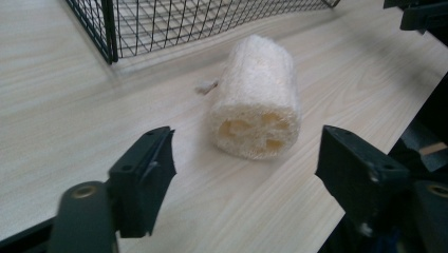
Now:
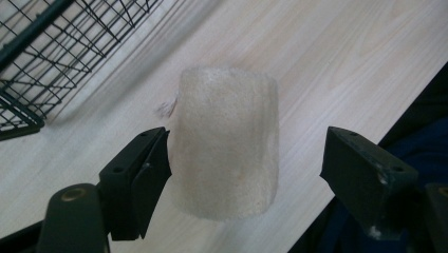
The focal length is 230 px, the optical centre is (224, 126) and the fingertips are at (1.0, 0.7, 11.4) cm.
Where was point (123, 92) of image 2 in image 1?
[176, 71]
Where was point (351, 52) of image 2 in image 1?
[337, 98]
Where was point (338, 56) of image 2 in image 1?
[328, 98]
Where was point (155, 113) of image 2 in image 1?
[195, 89]
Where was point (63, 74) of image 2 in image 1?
[152, 34]
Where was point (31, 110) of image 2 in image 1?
[116, 45]
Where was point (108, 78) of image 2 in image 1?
[168, 61]
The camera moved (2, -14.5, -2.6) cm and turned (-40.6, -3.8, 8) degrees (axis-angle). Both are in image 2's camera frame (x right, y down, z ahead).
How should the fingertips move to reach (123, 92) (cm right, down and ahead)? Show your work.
In image 1: (176, 71)
Lens distortion: small
With the camera's turn undone = (176, 71) rotated by (40.6, 3.8, -8) degrees = (140, -171)
Shift in y = -171 - 92 = -263 px
Pixels from centre = -171 - 126 = -297 px
Depth = (focal length · move down - pixels from centre · move ahead) / shift = (230 · (-14.5) - (-297) · (-2.6)) / (-263) = (-3335 - 772.2) / (-263) = -4107.2 / (-263) = 15.6 cm
Right of the camera = (x - centre x) · depth / focal length = (123 - 224) · 15.6 / 230 = -6.9 cm
Down from the camera = (y - centre y) · depth / focal length = (92 - 126) · 15.6 / 230 = -2.3 cm
From the fingertips = (right, down, depth) - fingertips = (-6.9, -2.3, 15.6) - (1.0, 0.7, 11.4) = (-7.9, -3.0, 4.2) cm
Between the fingers? no
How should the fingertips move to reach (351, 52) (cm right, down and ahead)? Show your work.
In image 1: (337, 98)
Lens distortion: small
With the camera's turn undone = (337, 98) rotated by (40.6, 3.8, -8) degrees = (401, -166)
Shift in y = -166 - 52 = -218 px
Pixels from centre = -166 - 126 = -292 px
Depth = (focal length · move down - pixels from centre · move ahead) / shift = (230 · (-14.5) - (-292) · (-2.6)) / (-218) = (-3335 - 759.2) / (-218) = -4094.2 / (-218) = 18.8 cm
Right of the camera ≈ 10.5 cm
Down from the camera ≈ -6.2 cm
From the fingertips = (right, down, depth) - fingertips = (10.5, -6.2, 18.8) - (1.0, 0.7, 11.4) = (9.5, -6.9, 7.4) cm
Between the fingers? no
